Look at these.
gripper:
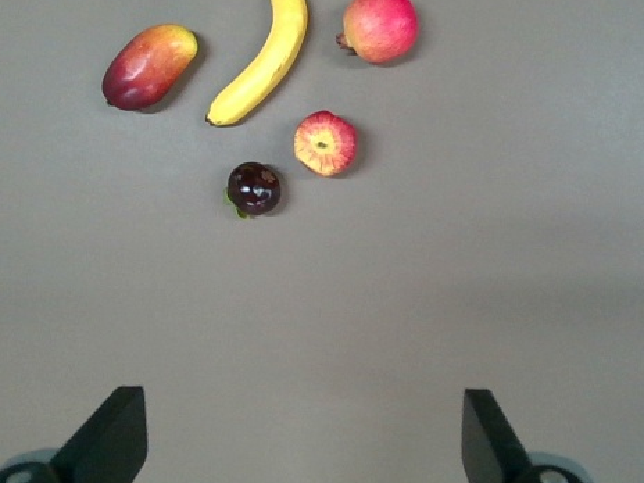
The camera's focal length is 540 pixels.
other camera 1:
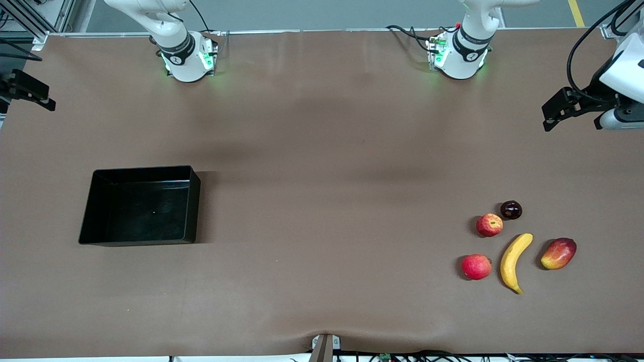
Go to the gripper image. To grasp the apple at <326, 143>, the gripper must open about 70 millimeters.
